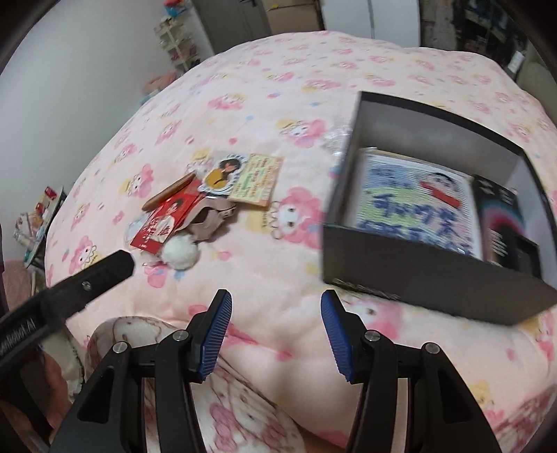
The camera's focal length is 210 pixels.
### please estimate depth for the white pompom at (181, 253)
0.241 meters

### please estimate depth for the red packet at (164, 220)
0.277 meters

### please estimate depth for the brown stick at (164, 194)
0.316 meters

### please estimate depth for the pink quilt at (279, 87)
0.455 meters

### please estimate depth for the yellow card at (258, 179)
0.300 meters

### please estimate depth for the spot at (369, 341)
0.071 meters

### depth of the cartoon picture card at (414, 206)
0.203 meters

